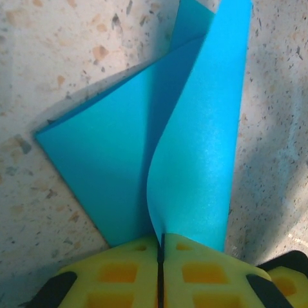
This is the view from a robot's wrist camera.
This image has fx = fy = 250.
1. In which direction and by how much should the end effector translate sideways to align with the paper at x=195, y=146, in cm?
Right 1.1 cm
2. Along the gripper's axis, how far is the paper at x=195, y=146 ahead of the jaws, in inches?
0.3 in
